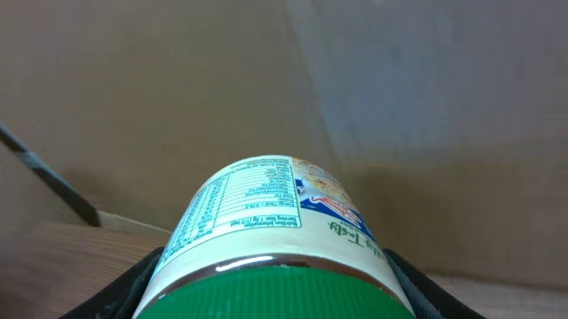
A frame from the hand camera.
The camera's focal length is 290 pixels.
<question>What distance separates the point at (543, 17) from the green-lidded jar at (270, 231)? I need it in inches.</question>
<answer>Around 5.2 in, point to point.</answer>
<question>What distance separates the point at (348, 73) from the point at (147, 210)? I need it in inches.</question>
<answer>Around 13.9 in, point to point.</answer>
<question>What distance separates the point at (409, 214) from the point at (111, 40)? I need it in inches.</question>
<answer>Around 9.8 in, point to point.</answer>
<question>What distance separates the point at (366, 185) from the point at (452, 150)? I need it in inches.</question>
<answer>Around 2.4 in, point to point.</answer>
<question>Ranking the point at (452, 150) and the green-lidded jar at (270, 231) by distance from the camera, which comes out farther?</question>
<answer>Farther: the point at (452, 150)</answer>
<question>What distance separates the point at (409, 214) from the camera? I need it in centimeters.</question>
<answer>I'd estimate 20.3 cm.</answer>
